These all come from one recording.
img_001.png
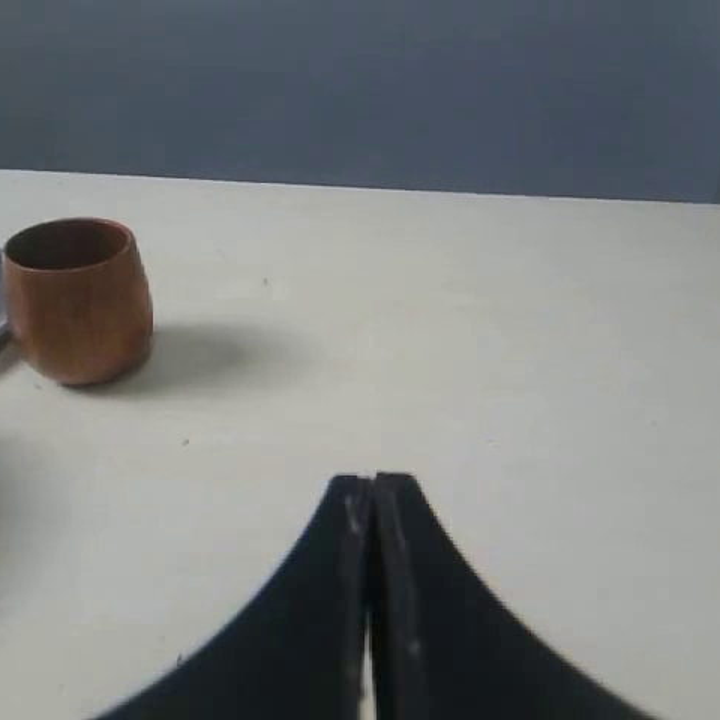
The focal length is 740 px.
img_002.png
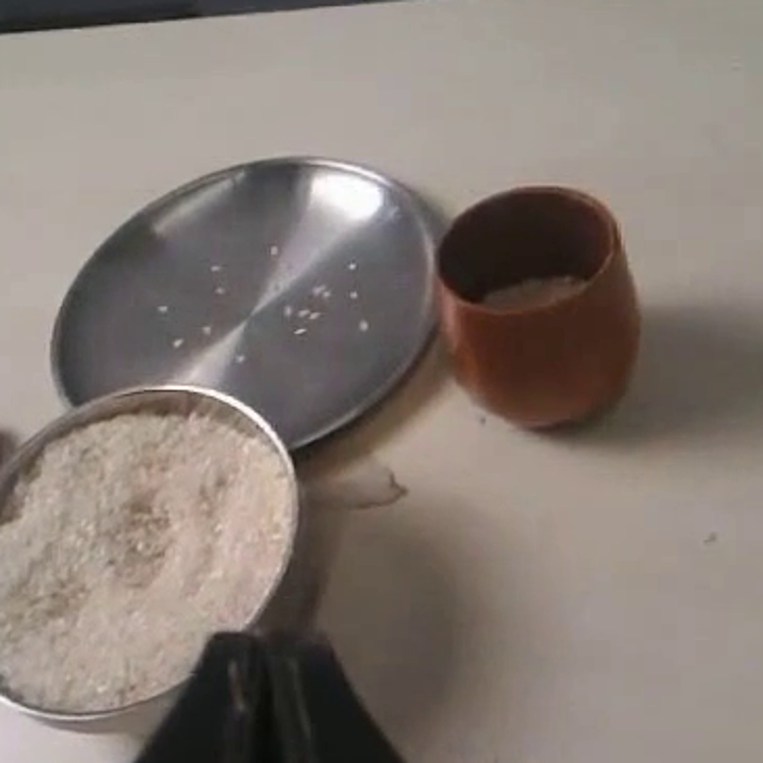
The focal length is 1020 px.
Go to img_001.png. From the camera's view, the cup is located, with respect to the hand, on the left.
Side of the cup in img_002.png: right.
